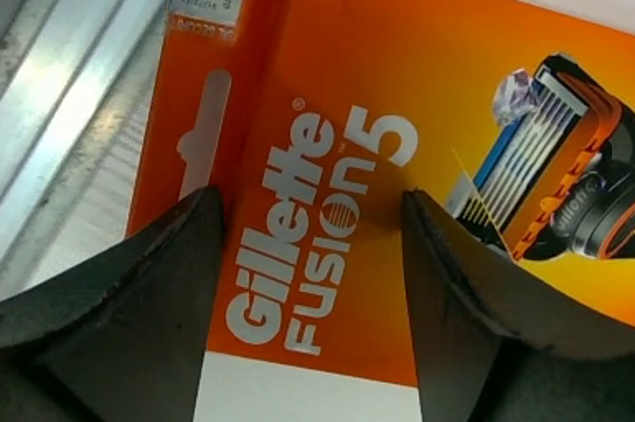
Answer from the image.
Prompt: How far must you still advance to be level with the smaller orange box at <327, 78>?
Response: That'd be 19 millimetres.

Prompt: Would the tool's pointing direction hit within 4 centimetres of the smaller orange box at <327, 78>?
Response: Yes

